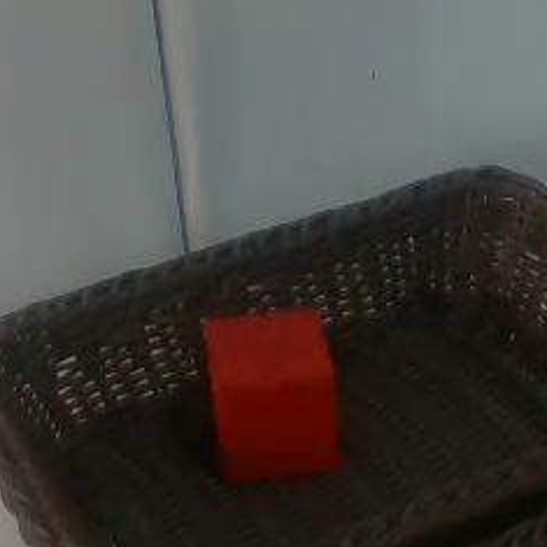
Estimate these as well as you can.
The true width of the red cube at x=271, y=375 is 1.9 in.
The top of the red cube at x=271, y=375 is 2.8 in above the tabletop.
